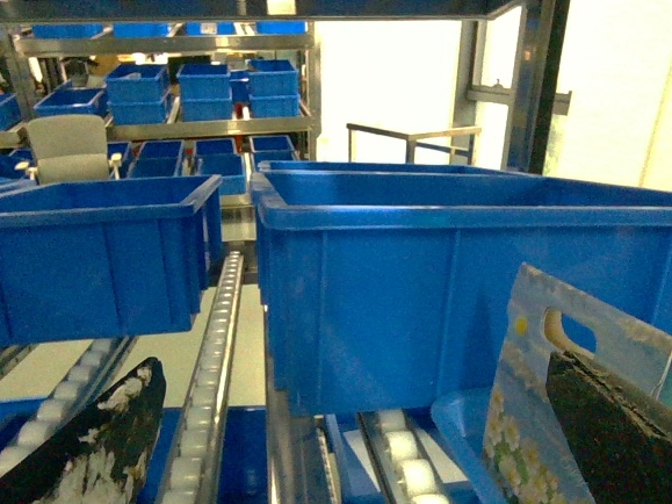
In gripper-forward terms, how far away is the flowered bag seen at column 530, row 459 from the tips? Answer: 0.101 metres from the fingertips.
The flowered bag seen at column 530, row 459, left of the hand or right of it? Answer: For the flowered bag seen at column 530, row 459, it's right.
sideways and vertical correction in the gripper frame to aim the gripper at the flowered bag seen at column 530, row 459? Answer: You'd move 0.116 metres right and 0.166 metres down.
